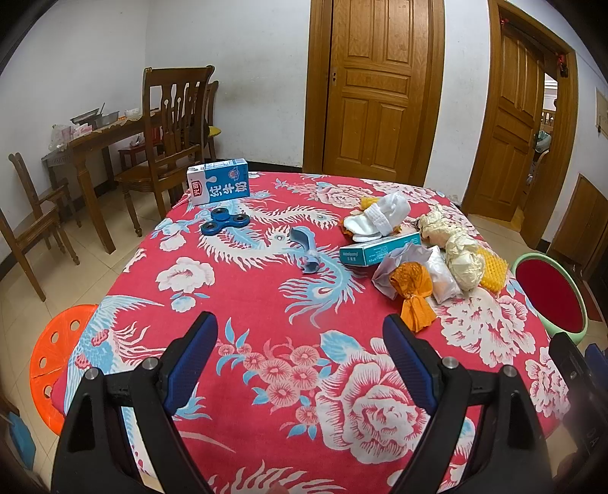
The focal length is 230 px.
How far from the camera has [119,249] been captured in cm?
113.8

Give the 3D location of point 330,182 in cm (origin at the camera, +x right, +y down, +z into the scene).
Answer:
(6.0, -14.4, 47.7)

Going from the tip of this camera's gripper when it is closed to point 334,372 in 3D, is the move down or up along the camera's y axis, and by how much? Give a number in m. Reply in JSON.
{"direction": "down", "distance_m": 0.062}

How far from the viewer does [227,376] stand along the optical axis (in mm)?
159

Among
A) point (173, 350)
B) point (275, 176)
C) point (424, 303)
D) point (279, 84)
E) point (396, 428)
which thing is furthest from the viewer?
point (279, 84)

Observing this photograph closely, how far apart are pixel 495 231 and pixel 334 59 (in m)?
2.005

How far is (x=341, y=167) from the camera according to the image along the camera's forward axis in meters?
1.996

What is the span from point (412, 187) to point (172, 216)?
0.514m

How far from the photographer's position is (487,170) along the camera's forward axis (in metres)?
1.472

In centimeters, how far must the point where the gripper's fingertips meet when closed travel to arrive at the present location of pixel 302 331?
7.7

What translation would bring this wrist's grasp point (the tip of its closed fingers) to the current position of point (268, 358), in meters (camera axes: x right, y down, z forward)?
(-0.026, 0.053, 0.045)

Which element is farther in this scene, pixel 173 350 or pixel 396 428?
pixel 396 428

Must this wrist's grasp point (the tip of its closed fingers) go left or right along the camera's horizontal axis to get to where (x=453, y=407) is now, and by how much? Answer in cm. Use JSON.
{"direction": "right", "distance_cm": 4.4}

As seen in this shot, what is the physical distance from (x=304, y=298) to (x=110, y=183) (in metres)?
2.830

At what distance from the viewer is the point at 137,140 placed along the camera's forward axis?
71.33 inches

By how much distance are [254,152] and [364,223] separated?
1939mm

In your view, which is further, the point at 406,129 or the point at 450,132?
the point at 406,129

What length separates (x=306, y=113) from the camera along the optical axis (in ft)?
5.184

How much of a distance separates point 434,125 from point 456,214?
1.338 meters

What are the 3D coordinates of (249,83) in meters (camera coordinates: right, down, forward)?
(-0.431, -1.401, 1.551)

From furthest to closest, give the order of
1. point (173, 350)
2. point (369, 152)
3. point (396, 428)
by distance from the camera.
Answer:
point (369, 152) > point (396, 428) > point (173, 350)

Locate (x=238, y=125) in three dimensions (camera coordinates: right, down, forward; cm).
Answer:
(-56.6, -111.9, 182.1)

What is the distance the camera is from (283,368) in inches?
6.65

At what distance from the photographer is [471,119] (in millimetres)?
1126

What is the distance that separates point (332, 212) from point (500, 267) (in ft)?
0.924

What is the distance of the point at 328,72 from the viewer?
1514 millimetres

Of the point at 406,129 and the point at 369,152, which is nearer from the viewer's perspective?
the point at 406,129
